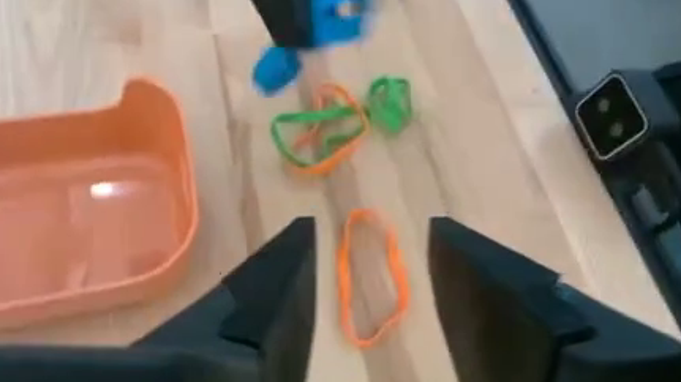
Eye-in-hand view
Q: What's the camera-distance offset of the surface at [45, 157] beyond the surface at [293, 65] (mm)?
A: 127 millimetres
Q: What distance is the surface at [391, 267] from the camera at (mm)?
A: 284 millimetres
Q: Between the surface at [130, 270] and the surface at [163, 19], what's closest to the camera?
A: The surface at [130, 270]
Q: What depth does the camera see the surface at [5, 289] at (mm)?
A: 244 millimetres
Q: Say the depth of the surface at [239, 174]. (Unit: mm)
A: 294 millimetres
Q: Determine the distance from the surface at [130, 270] to the surface at [5, 289]. (Unit: mm)
A: 58 millimetres
